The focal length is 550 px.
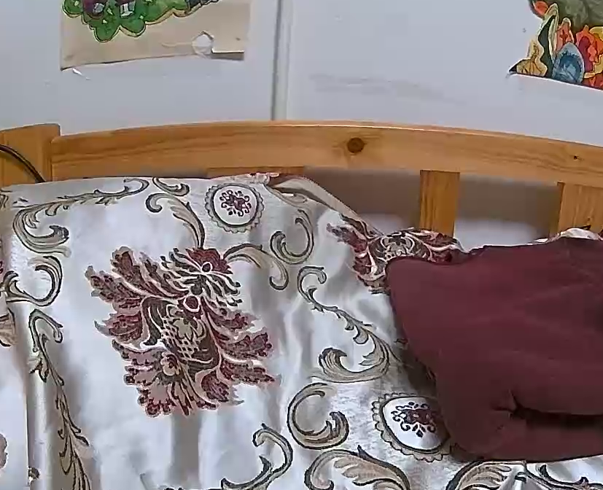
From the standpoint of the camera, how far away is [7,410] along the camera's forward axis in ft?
0.920

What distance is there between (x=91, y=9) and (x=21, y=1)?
0.118 m

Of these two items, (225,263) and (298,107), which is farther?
(298,107)

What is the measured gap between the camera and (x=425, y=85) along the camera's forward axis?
27.26 inches

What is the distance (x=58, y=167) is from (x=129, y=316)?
34.2 centimetres

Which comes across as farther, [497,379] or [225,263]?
[225,263]

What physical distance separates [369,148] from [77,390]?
0.444 m

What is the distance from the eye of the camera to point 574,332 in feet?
1.257

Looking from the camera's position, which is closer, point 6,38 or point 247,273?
point 247,273

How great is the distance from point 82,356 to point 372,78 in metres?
0.508

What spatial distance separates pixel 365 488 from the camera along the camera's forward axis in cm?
31.6

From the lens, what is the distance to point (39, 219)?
446mm

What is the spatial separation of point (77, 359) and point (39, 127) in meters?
0.404

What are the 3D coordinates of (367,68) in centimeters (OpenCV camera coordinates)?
(7.8, -23.3, 69.0)

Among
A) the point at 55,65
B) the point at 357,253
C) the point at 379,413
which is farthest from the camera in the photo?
the point at 55,65

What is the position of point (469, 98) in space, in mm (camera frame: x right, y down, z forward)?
(215, -205, 696)

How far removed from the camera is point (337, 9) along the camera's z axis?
2.199ft

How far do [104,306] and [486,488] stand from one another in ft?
0.978

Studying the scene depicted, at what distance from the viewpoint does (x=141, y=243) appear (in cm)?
47.0

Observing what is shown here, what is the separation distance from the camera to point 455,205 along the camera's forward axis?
26.08 inches

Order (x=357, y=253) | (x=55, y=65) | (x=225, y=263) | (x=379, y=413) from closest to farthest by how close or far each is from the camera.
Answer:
(x=379, y=413) < (x=225, y=263) < (x=357, y=253) < (x=55, y=65)

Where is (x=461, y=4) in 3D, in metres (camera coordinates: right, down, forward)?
(0.196, -0.333, 0.666)

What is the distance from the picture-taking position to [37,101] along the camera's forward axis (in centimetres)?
68.3
